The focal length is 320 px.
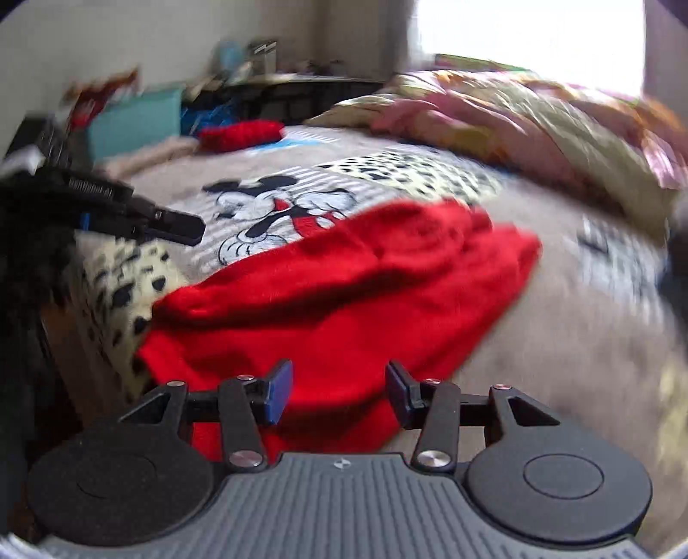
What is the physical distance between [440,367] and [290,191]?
13.50 inches

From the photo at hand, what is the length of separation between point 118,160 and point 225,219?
1.617 ft

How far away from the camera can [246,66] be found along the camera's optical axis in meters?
1.39

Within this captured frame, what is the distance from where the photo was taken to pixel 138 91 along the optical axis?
1.19 metres

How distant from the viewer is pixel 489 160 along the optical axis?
705 millimetres

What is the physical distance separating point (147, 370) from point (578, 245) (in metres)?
0.52

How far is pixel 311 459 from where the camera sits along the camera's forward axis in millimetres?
56

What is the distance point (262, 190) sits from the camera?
0.45m

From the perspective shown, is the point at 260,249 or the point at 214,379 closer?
the point at 214,379

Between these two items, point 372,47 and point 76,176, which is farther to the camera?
point 372,47

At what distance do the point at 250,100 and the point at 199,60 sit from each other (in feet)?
1.76

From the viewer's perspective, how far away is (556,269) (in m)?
0.31

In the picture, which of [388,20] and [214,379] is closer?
[214,379]

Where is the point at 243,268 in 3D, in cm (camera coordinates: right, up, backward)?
(-8.0, 1.8, -25.6)

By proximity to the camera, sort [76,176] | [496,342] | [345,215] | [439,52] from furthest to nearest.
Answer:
[439,52] > [345,215] > [496,342] > [76,176]

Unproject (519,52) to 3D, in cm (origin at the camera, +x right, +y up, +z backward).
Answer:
(97.3, 129.9, -117.0)

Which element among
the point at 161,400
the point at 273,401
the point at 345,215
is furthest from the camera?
the point at 345,215

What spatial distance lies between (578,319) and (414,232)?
0.18 meters

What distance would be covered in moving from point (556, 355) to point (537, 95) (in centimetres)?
90.5

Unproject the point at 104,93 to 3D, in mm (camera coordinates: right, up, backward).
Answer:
(-952, 795, -832)

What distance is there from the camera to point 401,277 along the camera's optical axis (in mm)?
238

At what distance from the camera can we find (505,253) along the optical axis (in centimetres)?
28.0

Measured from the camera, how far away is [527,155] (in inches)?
24.66
